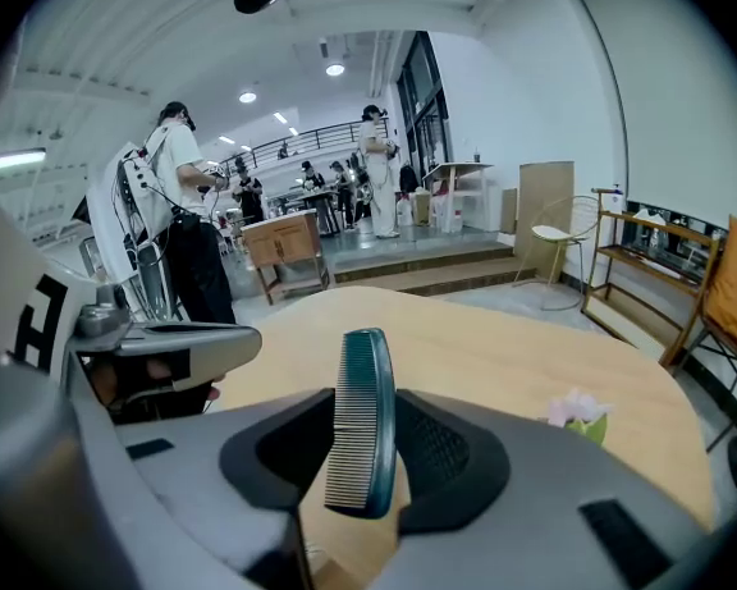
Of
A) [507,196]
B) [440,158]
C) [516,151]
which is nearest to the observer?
[516,151]

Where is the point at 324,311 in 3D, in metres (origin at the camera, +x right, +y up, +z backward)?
(-0.125, -0.047, -0.537)

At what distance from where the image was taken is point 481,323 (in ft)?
1.246

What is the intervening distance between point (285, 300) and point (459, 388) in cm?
184.0

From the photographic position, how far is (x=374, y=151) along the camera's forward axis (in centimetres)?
188.6

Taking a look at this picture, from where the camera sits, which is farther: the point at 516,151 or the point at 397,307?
the point at 516,151

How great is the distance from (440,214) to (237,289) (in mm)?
2694

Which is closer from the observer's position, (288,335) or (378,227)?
(288,335)

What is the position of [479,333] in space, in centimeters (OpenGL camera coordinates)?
(22.2, -7.7, -35.3)

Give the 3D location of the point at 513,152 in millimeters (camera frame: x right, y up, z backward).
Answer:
(1465, 1431, -1413)

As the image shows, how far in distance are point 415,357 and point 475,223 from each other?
98.50 inches

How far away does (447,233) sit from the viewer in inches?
82.08

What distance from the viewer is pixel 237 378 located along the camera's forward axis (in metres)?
0.337

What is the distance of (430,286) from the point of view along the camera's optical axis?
1.404 metres

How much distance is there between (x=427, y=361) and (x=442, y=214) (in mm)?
2318

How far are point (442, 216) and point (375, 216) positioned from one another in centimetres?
81.8

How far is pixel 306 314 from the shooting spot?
540 millimetres

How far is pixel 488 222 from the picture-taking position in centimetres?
193.5

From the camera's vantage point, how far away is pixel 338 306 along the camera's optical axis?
1.817 feet

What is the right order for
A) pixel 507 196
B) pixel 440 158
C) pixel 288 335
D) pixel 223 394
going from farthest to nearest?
pixel 440 158, pixel 507 196, pixel 288 335, pixel 223 394

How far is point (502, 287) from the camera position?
4.524 ft

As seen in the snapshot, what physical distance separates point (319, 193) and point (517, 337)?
3.088 metres

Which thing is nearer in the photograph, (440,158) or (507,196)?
(507,196)
